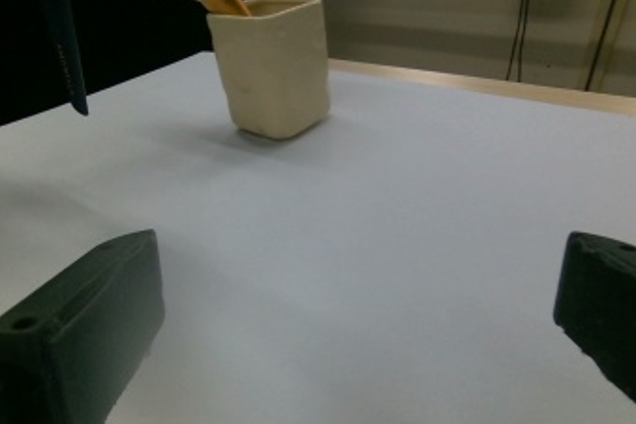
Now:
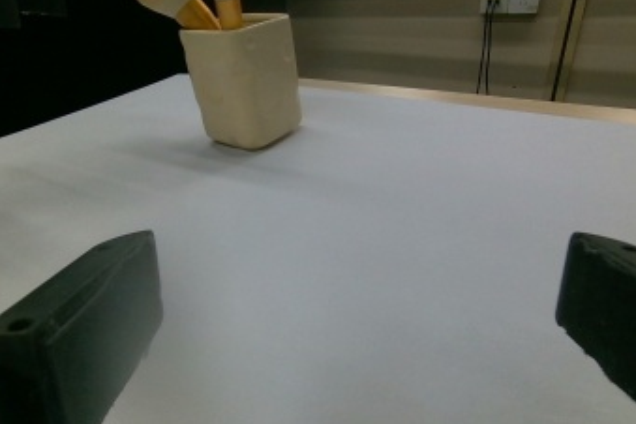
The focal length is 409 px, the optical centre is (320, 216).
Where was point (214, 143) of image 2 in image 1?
[240, 131]
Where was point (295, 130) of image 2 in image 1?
[324, 119]
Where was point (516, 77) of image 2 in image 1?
[552, 56]
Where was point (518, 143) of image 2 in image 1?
[561, 142]
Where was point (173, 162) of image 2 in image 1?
[198, 151]
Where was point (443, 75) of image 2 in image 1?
[474, 53]
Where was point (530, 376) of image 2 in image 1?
[572, 412]
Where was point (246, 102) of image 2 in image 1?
[274, 91]
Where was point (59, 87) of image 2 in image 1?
[83, 62]
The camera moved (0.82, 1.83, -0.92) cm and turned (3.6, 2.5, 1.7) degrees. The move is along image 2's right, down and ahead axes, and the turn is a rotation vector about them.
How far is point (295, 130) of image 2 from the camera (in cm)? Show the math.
Same point in image 1: (324, 119)
Lens distortion: small
With the camera's turn undone = (324, 119) rotated by (-3.6, -2.5, -1.7) degrees = (304, 146)
Disparity in y = 146 − 130 = 16 px
Pixels from centre = 146 − 216 = -70 px
Depth = (focal length × move down − pixels from centre × move ahead) / disparity = (409 × 1.83 − (-70) × (-0.92)) / 16 = (748.47 − 64.4) / 16 = 684.07 / 16 = 42.8 cm
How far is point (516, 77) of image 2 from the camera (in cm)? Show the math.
Same point in image 1: (552, 56)
Lens distortion: small
With the camera's turn undone = (552, 56) rotated by (-3.6, -2.5, -1.7) degrees = (520, 82)
Disparity in y = 82 − 77 = 5 px, too small to triangulate
Estimated depth ≈ 134.9 cm
